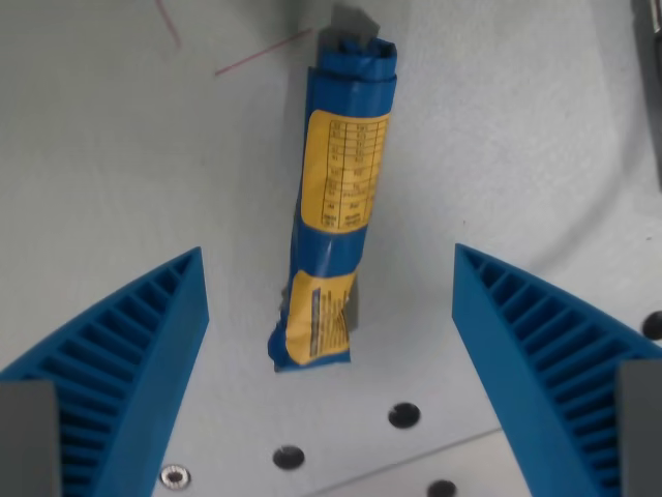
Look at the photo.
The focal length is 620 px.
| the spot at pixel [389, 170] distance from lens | 28.7 cm |
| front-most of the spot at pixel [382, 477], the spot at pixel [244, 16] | The spot at pixel [244, 16] |
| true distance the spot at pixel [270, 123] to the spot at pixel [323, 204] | 4.7 cm |
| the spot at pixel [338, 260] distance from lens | 26.8 cm |
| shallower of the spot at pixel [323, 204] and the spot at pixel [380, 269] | The spot at pixel [323, 204] |
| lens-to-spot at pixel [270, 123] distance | 27.5 cm |
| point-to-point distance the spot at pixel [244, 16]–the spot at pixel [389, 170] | 9.0 cm |
